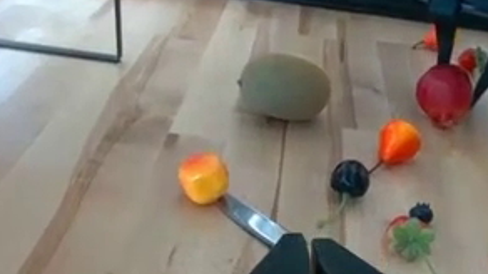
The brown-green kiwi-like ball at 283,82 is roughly 5.0 centimetres across.
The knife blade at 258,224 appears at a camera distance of 32.9 centimetres.
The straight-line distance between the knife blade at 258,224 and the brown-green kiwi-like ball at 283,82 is 13.4 centimetres.
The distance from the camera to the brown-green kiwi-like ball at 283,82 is 41.7 centimetres.
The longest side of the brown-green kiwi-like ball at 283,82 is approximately 7.1 centimetres.
